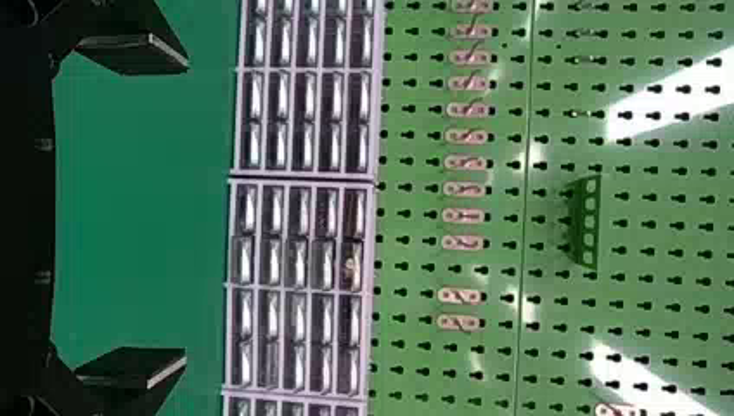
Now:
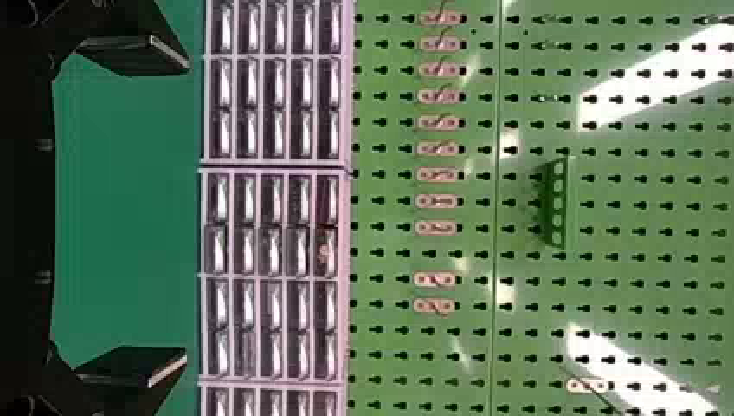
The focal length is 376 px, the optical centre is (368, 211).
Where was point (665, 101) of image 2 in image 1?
[706, 118]
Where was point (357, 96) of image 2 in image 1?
[385, 108]
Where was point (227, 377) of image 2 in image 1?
[250, 387]
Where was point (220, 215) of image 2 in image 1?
[248, 226]
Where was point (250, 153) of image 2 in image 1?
[279, 165]
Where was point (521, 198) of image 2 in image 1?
[551, 215]
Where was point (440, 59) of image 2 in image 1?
[470, 73]
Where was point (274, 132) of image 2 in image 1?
[303, 145]
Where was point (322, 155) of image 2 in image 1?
[351, 168]
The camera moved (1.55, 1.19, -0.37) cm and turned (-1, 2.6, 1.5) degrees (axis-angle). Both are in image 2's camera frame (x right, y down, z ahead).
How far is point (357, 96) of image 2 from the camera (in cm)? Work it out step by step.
In image 1: (385, 108)
Lens distortion: small
With the camera's turn undone = (385, 108) rotated by (1, -2.6, -1.5) degrees = (365, 101)
Disparity in x = 365 - 357 = 8 px, too small to triangulate
Depth: about 73.3 cm
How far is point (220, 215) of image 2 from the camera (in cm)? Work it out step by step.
In image 1: (248, 226)
Lens distortion: small
With the camera's turn undone = (248, 226) rotated by (1, -2.6, -1.5) degrees = (229, 223)
Disparity in x = 229 - 220 = 9 px, too small to triangulate
Depth: about 56.8 cm
